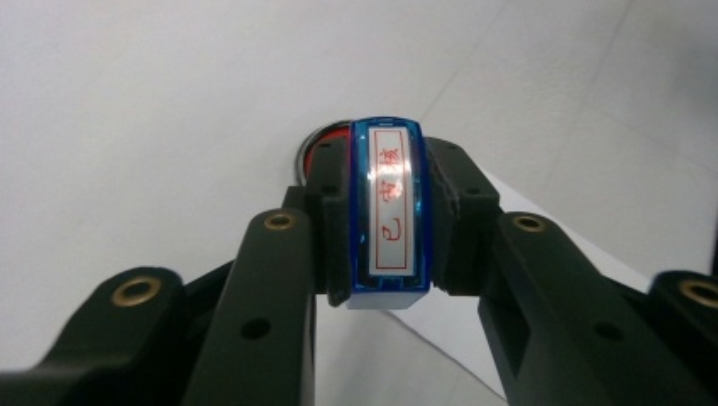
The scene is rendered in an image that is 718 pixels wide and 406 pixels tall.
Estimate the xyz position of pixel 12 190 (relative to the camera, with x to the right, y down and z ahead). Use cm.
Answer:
(-18.8, -0.7, 19.8)

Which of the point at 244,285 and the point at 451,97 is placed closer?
the point at 244,285

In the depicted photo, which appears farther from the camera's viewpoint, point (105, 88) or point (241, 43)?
point (241, 43)

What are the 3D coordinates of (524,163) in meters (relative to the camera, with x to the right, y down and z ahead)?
(0.109, -0.026, 0.242)

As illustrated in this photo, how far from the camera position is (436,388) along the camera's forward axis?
179 mm

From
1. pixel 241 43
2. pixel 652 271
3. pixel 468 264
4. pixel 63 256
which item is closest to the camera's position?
pixel 468 264

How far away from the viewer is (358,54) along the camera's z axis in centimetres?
26.8

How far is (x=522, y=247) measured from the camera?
0.072 meters

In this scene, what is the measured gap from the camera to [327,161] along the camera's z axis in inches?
3.94

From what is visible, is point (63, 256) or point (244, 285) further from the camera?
point (63, 256)

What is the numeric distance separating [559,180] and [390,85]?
130 millimetres

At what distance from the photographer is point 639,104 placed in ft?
0.912

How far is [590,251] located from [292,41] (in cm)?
24.3

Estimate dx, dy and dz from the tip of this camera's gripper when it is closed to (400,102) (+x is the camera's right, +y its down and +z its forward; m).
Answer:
(0.024, -0.065, 0.145)

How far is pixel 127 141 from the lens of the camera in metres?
0.218

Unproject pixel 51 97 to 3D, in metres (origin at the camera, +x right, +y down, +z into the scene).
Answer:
(-0.190, -0.066, 0.225)

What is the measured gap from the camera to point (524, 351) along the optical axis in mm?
72

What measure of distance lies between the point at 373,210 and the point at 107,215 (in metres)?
0.175

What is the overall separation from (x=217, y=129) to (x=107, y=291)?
0.184 metres

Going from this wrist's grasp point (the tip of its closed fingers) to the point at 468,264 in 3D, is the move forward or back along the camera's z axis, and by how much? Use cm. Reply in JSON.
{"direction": "back", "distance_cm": 1.8}

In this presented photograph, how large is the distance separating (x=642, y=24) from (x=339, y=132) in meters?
0.301

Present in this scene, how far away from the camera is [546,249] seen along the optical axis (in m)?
0.071

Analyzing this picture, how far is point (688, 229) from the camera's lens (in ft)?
0.770

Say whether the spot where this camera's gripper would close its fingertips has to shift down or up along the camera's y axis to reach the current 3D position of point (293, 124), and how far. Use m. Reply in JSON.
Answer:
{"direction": "up", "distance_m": 0.046}

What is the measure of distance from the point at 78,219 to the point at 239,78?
127mm

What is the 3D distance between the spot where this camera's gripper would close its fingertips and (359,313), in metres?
0.103

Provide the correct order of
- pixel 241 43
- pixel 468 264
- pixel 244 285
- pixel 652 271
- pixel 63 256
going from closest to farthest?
1. pixel 244 285
2. pixel 468 264
3. pixel 63 256
4. pixel 652 271
5. pixel 241 43
